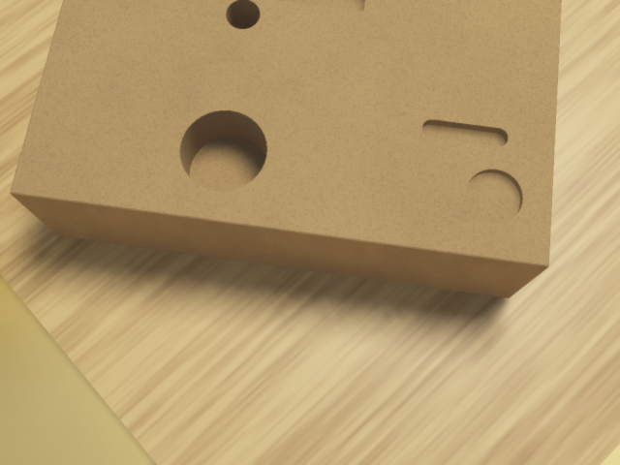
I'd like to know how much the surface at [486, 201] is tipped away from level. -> ~0 degrees
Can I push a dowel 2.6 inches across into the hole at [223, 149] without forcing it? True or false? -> false
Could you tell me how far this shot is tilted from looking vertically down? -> ~17 degrees
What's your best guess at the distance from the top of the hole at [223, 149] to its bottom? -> ~1.0 inches
